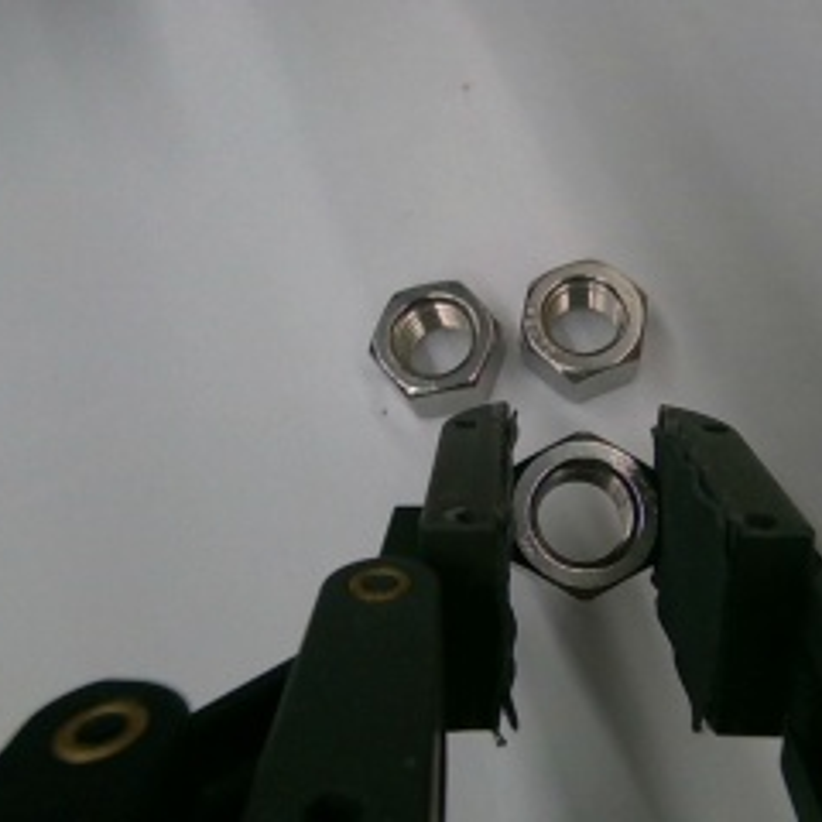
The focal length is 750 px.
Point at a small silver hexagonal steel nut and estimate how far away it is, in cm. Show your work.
Location: (436, 306)
Opposite edges: (394, 384), (487, 309)
Span in the image = sqrt((487 - 394)^2 + (384 - 309)^2) = 119 px
Actual span: about 2.0 cm
Distance = focal length * actual span / span in the image = 750 * 2.0 / 119 = 12.6 cm
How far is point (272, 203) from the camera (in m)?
0.15
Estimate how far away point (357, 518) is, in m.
0.13
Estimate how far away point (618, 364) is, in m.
0.12
